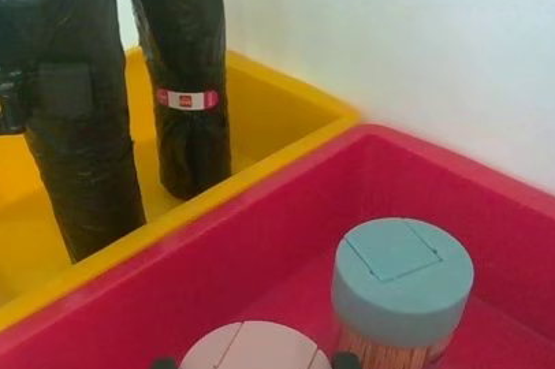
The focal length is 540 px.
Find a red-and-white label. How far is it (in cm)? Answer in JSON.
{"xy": [172, 100], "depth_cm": 29.7}
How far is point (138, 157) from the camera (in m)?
0.375
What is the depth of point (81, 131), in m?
0.220
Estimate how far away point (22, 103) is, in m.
0.196
